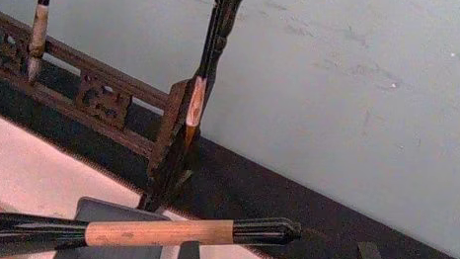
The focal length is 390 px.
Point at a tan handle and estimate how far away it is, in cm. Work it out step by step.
Location: (118, 233)
Edges: (85, 234), (232, 232)
Size in the image = sqrt((232 - 85)**2 + (234 - 232)**2) = 147 px
Real size ~ 8.2 cm
Distance from the camera = focal length * real size / size in the image = 390 * 8.2 / 147 = 21.8 cm
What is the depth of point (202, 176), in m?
0.414
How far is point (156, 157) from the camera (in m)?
0.295
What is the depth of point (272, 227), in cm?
20.5
